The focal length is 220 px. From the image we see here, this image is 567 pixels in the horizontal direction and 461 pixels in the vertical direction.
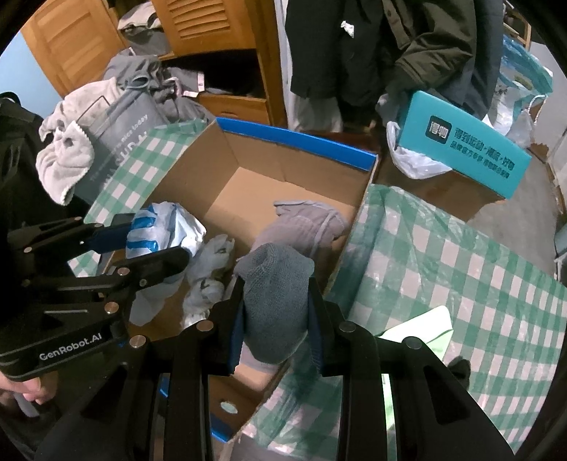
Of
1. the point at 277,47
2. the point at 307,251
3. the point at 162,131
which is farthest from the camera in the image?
the point at 277,47

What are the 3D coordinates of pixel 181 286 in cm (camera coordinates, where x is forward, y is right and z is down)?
(29.7, -14.8, 8.3)

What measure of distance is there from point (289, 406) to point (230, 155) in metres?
0.369

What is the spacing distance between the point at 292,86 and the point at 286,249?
1.705 ft

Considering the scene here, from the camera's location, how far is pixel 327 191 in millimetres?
310

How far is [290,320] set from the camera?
0.096 m

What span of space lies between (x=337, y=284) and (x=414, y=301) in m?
0.113

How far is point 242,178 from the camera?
1.194ft

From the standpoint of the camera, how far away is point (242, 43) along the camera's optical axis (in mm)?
490

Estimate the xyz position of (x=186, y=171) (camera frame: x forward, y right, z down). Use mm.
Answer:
(276, -131, -79)

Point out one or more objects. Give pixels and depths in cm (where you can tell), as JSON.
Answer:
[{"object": "green-and-white tablecloth", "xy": [448, 266], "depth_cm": 26.1}, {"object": "crumpled pale bag", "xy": [212, 269], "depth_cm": 25.5}, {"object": "teal carton", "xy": [467, 146]}, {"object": "grey knitted sock", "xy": [274, 283], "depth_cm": 9.8}]

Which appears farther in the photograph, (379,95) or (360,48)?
(379,95)

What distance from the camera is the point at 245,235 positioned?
321 millimetres

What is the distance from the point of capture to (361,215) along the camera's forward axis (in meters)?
0.303

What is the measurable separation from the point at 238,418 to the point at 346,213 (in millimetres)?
289

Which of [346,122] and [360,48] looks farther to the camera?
[346,122]

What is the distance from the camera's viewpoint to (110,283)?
0.266 feet

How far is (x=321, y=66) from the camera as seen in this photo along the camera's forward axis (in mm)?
403
